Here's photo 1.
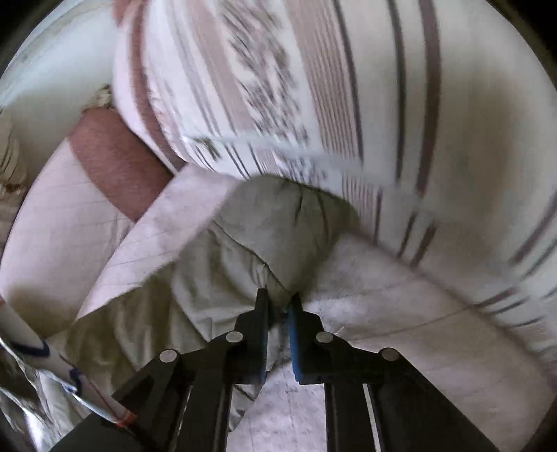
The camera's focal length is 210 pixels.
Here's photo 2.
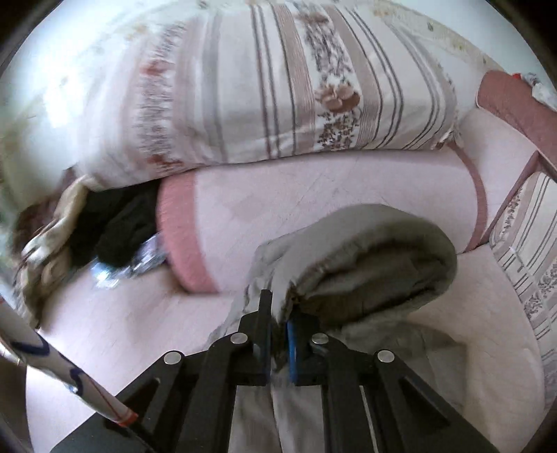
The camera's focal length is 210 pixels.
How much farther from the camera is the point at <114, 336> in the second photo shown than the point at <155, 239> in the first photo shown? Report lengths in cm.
4.9 cm
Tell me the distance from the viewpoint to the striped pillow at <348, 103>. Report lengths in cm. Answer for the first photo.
roughly 8.8 cm
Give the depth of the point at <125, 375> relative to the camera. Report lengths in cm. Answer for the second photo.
roughly 26.6 cm
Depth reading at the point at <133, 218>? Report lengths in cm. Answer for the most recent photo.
roughly 41.8 cm
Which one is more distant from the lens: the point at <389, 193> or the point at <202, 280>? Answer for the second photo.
the point at <202, 280>
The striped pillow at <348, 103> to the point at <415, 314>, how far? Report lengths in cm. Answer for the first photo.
roughly 14.7 cm
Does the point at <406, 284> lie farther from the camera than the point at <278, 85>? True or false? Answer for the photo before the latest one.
true
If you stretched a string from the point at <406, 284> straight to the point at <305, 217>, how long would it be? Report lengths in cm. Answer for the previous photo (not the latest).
roughly 9.5 cm
